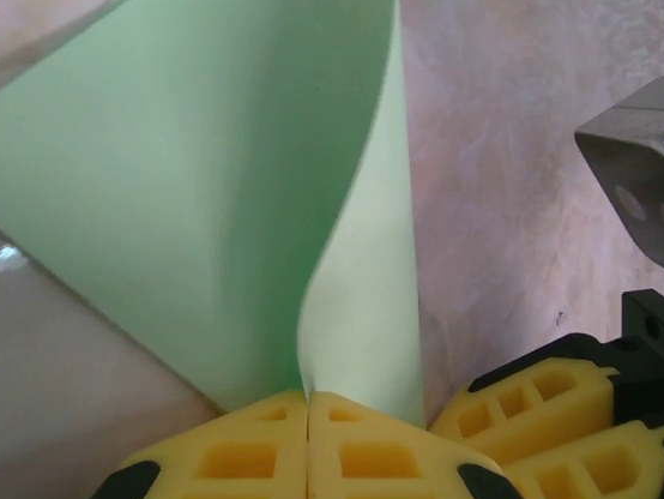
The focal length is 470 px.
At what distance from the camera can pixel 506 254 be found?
0.179 metres

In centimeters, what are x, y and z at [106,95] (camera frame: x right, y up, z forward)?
(-3.6, 2.5, 7.3)

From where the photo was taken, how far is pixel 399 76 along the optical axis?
128 mm

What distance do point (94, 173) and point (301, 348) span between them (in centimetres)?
5.3

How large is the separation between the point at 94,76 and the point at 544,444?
118 mm

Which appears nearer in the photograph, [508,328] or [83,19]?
[83,19]

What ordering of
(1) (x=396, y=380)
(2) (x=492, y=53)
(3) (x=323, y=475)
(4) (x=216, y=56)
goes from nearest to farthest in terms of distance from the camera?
(3) (x=323, y=475) < (4) (x=216, y=56) < (1) (x=396, y=380) < (2) (x=492, y=53)

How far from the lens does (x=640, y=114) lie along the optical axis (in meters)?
0.098

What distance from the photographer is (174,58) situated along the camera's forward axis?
0.081 m

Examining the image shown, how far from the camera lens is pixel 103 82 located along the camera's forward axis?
7.3cm

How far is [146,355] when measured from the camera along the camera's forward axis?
0.261ft

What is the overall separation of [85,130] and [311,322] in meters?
0.057

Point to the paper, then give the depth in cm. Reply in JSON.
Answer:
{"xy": [206, 190], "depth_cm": 8.6}

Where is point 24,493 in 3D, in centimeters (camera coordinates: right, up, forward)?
(-4.5, -3.6, 6.7)

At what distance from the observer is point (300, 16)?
0.331ft

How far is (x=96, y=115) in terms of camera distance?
72mm

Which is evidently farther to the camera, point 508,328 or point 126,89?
point 508,328
